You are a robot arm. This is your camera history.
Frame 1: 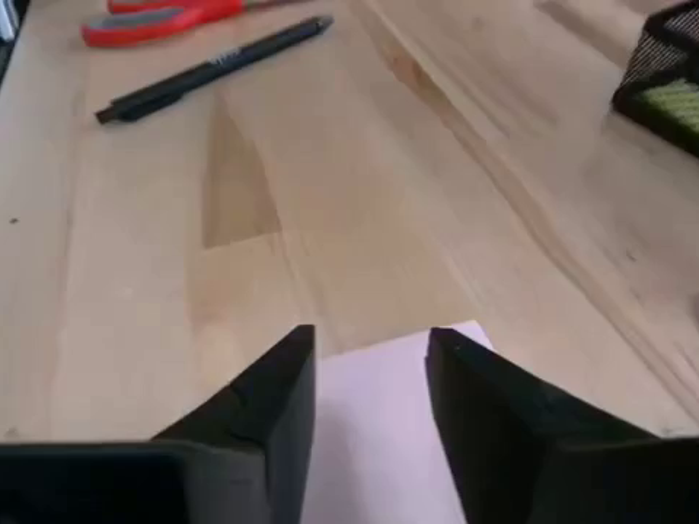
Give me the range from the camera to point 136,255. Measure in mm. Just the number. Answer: 175
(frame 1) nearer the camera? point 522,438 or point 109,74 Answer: point 522,438
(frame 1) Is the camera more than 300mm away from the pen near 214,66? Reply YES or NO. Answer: NO
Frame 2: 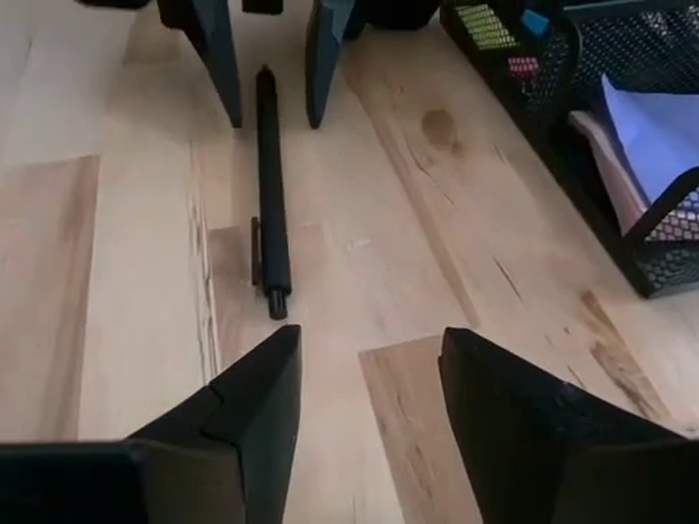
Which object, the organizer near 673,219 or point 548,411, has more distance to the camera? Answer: organizer near 673,219
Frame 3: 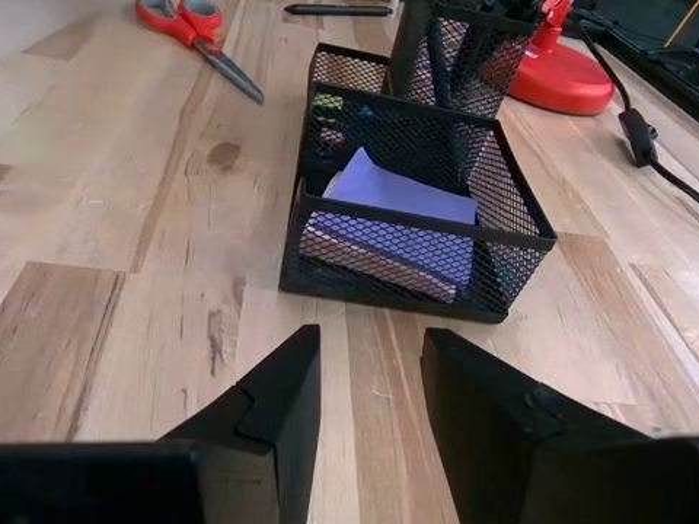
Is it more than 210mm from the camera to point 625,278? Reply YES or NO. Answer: YES
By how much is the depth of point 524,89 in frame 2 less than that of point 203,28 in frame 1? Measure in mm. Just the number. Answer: 72
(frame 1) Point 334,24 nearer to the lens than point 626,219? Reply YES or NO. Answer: NO
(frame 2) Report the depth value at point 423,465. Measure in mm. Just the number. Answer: 136
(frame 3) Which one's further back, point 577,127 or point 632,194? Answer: point 577,127
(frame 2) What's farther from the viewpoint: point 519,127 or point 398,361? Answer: point 519,127
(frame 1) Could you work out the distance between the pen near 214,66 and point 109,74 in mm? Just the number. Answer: 69
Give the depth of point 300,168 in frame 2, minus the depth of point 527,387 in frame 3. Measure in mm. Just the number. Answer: 133
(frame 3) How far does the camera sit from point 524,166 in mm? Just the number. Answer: 350
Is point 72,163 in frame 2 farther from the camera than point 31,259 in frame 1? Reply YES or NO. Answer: YES
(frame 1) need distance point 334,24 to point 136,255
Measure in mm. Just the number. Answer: 200
